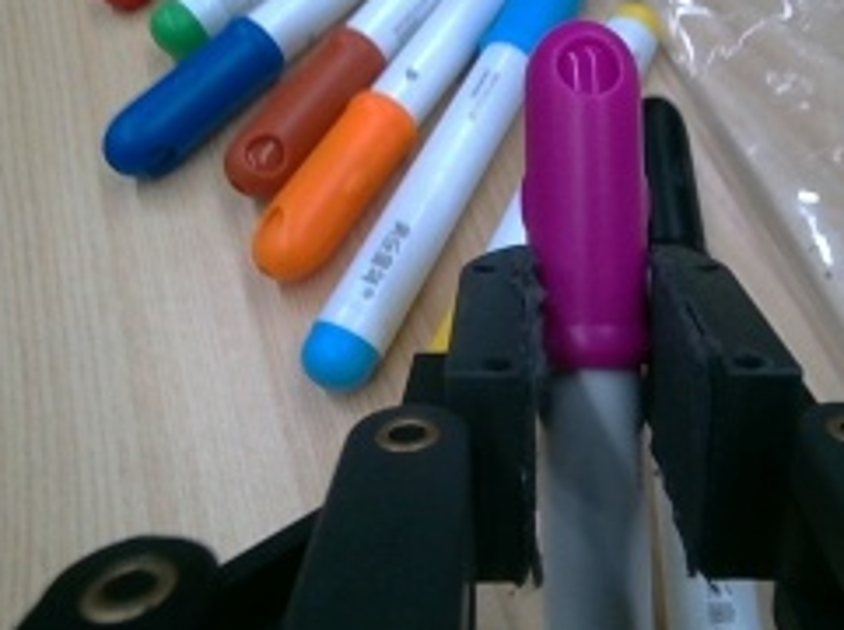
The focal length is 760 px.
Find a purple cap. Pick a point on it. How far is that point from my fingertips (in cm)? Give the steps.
Where the fingertips would meet: pixel (587, 300), depth ≈ 11.2 cm
Purple cap: pixel (583, 89), depth ≈ 11.2 cm
Forward = object depth − fingertip depth = 11.2 − 11.2 = 0.0 cm
Right of the fingertips ≈ -0.1 cm
Down from the fingertips ≈ -3.1 cm
Total distance = √(forward² + right² + down²) = √(0.0² + (-0.1)² + (-3.1)²) = 3.1 cm
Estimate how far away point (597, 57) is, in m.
0.115
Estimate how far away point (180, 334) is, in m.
0.161
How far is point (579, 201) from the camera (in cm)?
10.0
